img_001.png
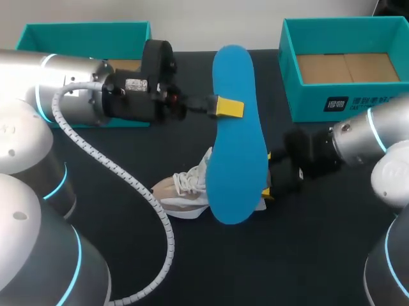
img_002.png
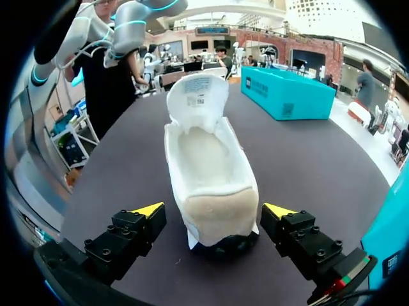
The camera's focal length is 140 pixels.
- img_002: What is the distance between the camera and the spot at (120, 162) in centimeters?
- 28.2 centimeters
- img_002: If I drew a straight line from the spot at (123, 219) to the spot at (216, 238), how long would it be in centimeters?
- 7.1 centimeters
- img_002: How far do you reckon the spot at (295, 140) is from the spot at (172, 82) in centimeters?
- 231.0 centimeters
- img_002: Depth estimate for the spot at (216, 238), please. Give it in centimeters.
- 9.3 centimeters
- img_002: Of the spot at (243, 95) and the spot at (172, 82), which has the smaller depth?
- The spot at (243, 95)
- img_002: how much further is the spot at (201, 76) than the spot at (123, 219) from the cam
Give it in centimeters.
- 6.8 centimeters
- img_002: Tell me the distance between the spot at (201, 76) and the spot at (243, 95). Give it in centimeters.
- 53.4 centimeters
